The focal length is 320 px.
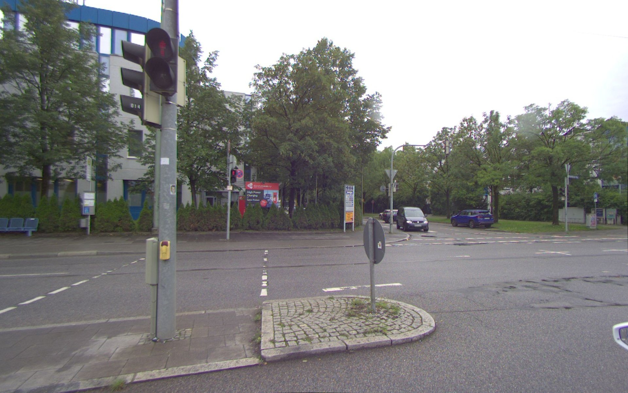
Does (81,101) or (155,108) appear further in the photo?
(81,101)

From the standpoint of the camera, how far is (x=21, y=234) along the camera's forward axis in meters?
13.9

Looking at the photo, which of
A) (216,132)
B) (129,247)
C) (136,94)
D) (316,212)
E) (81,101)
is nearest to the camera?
(136,94)

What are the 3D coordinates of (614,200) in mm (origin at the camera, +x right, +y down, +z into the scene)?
(29866, 118, 32236)

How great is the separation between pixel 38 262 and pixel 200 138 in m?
9.06

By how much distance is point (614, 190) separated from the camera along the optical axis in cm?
3370

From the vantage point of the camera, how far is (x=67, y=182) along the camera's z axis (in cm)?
2891

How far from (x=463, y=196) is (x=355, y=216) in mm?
35086

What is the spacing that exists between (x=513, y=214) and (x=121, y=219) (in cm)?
4385

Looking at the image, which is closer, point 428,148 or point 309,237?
point 309,237

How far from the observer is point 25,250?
10.7 m

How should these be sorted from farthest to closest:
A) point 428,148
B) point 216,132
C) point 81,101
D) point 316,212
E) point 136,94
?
1. point 428,148
2. point 316,212
3. point 216,132
4. point 81,101
5. point 136,94

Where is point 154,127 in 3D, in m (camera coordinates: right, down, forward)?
(-1.79, -0.76, 3.57)

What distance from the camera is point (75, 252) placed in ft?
35.6

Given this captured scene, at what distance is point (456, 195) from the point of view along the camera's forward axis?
168 feet

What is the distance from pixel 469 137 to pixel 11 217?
33568 millimetres

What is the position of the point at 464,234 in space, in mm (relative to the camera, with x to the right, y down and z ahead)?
(8912, 2050, 19313)

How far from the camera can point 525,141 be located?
98.9 feet

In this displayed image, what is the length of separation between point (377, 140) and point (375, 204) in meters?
50.7

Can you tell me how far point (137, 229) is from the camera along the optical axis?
16.0 meters

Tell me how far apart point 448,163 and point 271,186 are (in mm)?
27360

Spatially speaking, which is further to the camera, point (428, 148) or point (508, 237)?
point (428, 148)

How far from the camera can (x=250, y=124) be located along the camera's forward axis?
16.3m
